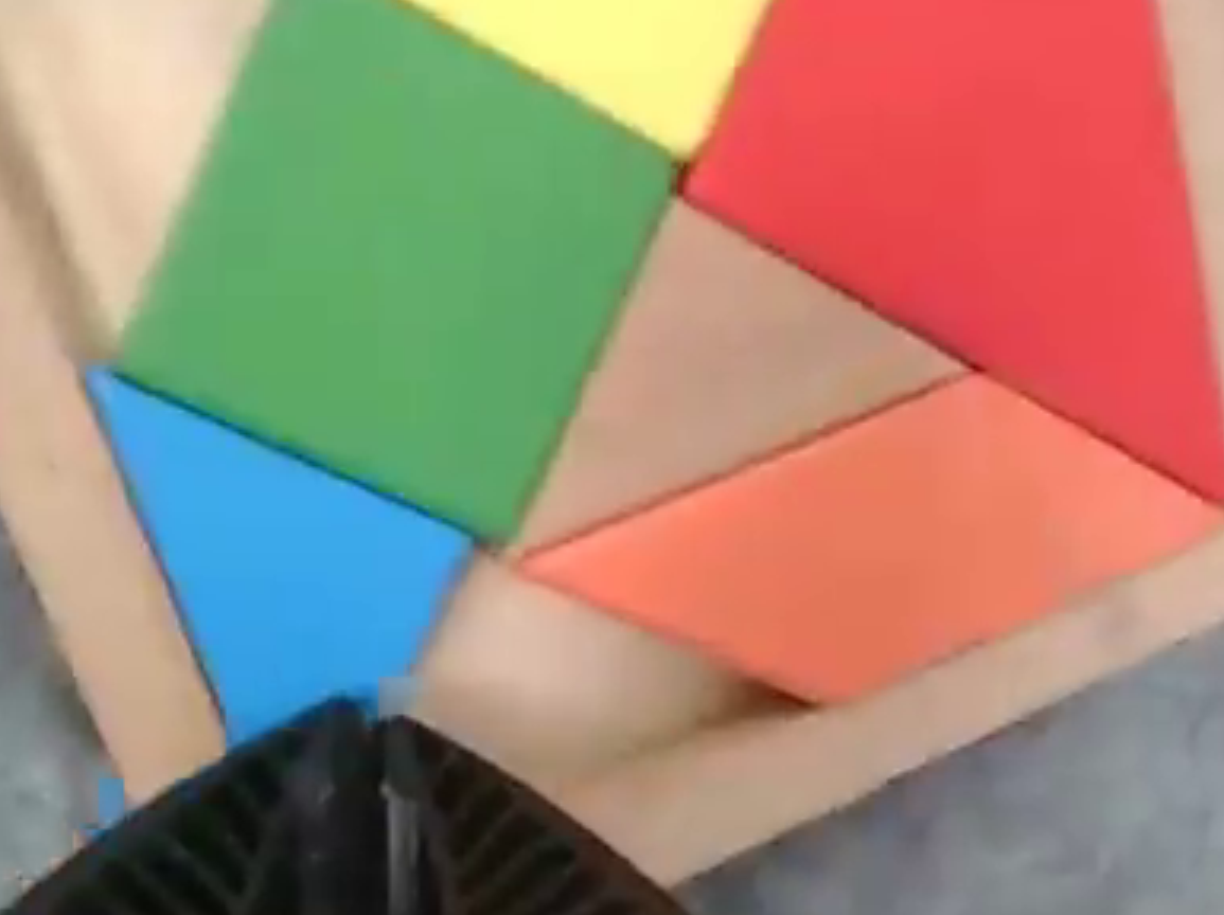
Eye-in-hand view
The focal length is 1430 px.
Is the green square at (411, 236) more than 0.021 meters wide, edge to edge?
Yes.
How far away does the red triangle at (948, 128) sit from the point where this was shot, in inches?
5.2 inches.
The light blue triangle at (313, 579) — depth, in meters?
About 0.124 meters.
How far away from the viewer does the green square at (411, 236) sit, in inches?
It's 4.8 inches away.
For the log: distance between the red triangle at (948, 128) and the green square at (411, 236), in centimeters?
About 5.2 centimeters.
